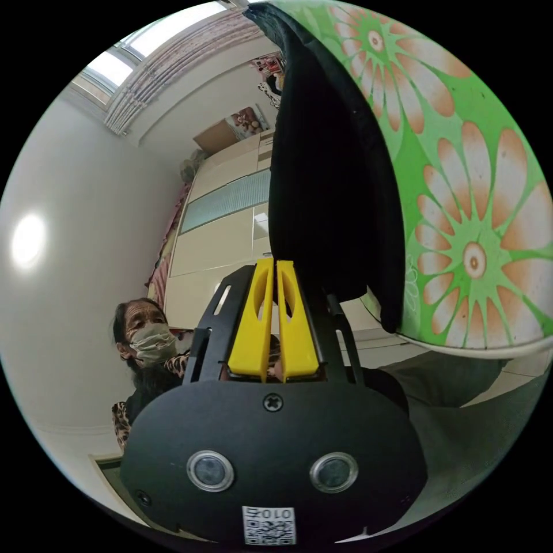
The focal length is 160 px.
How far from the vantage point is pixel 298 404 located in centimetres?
4.4

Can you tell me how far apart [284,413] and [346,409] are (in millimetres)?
21

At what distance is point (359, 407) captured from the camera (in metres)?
0.041

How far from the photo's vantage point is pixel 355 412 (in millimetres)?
40

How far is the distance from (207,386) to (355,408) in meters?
0.052

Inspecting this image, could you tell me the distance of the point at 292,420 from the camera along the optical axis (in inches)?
1.58

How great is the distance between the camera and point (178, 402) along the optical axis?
42 millimetres

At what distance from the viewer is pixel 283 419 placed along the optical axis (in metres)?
0.040

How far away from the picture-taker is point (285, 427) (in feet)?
0.127

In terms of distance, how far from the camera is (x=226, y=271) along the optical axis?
45.67 inches

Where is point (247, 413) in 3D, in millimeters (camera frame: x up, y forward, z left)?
(-41, 42, 9)

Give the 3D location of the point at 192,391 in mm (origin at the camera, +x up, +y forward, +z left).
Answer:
(-38, 46, 30)

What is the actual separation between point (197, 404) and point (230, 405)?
12 mm

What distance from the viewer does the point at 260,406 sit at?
4.3 cm

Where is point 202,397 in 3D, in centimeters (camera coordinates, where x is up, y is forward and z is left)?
(-3.9, 4.4, 2.6)
